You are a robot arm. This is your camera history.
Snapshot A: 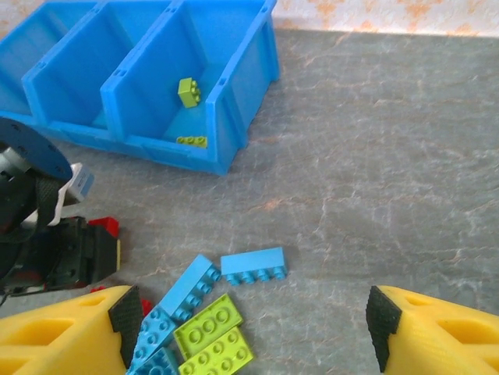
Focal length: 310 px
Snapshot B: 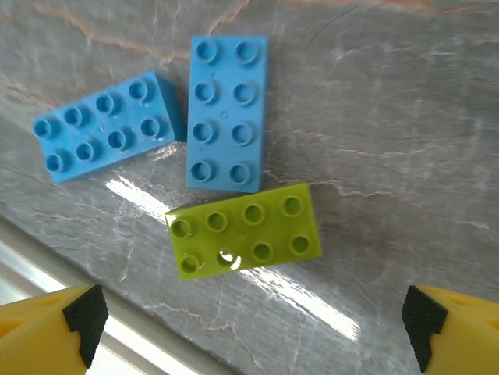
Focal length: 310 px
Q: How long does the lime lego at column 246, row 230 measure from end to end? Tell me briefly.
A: Best guess, 6.3 cm.
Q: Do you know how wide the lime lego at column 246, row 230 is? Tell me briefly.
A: I'd put it at 3.1 cm.
